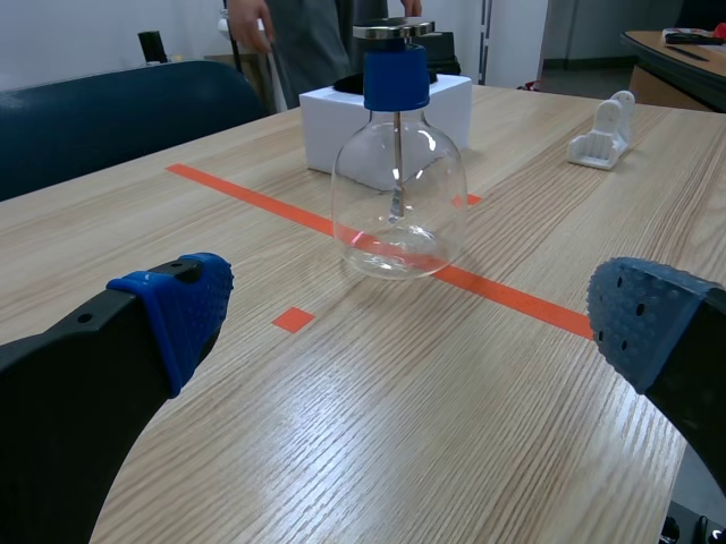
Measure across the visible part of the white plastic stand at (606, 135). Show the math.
Real span ~ 8.2 cm
Endpoints: (584, 165), (635, 100)
Span in the image = sqrt((635 - 584)**2 + (165 - 100)**2) = 83 px
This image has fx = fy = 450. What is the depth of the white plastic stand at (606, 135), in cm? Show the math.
Distance from the camera = focal length * real span / span in the image = 450 * 8.2 / 83 = 44.5 cm
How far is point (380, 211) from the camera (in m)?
0.28
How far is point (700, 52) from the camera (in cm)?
102.6
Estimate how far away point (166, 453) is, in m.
0.20
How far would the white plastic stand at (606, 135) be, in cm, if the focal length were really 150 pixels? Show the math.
Distance from the camera = focal length * real span / span in the image = 150 * 8.2 / 83 = 14.8 cm
